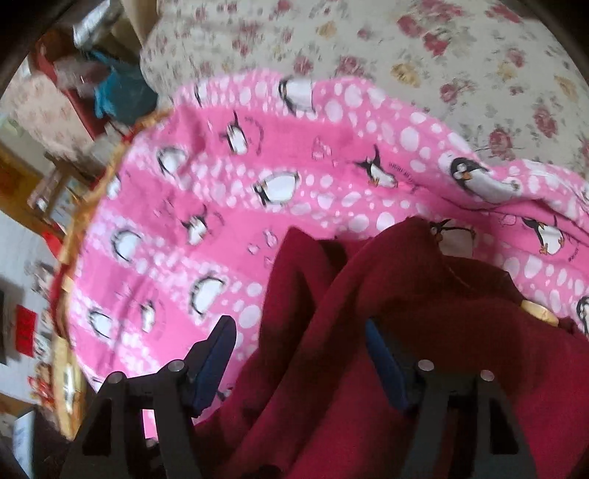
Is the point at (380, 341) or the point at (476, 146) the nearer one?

The point at (380, 341)

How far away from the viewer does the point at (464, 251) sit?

151mm

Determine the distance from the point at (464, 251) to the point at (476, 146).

96mm

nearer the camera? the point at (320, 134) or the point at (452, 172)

The point at (452, 172)

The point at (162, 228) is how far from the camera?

281mm

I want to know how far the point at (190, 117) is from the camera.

277mm

